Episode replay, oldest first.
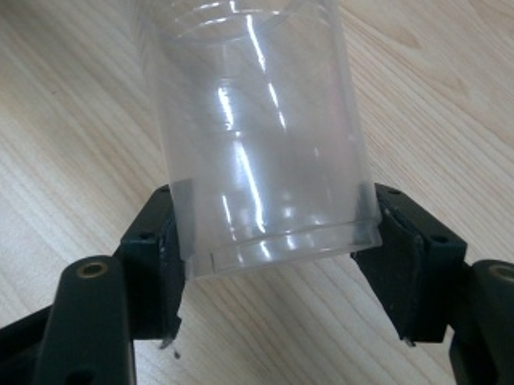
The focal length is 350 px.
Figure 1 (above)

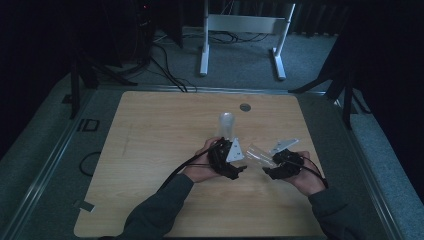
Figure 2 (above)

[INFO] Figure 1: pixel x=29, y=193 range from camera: 15 cm
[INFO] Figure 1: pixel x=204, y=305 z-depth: 15 cm
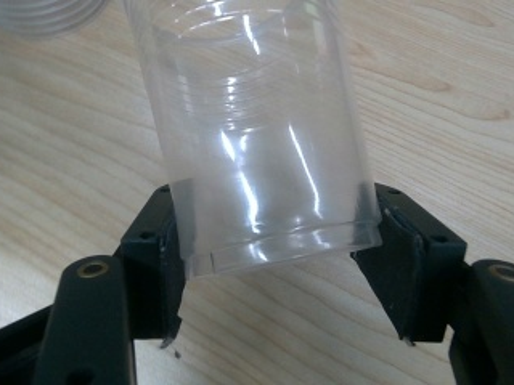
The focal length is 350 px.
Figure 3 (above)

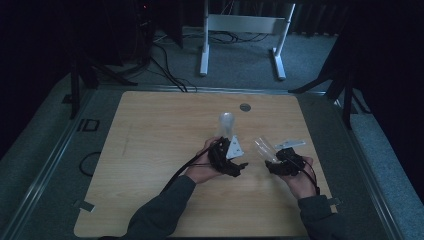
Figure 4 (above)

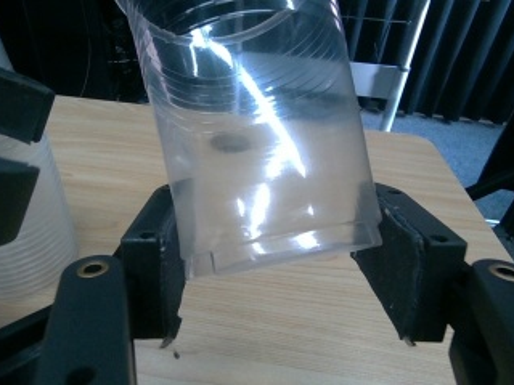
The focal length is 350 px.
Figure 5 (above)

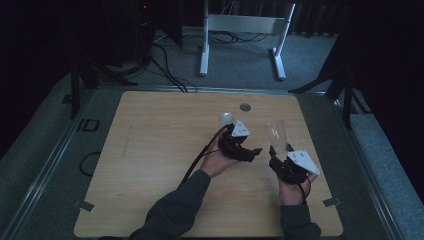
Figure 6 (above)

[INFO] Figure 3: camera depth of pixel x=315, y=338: 14 cm
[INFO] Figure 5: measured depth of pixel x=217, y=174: 8 cm
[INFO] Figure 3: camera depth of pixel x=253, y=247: 7 cm
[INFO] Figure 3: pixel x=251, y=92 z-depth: 8 cm
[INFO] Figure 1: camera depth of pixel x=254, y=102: 8 cm
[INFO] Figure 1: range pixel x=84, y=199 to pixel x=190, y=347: 8 cm
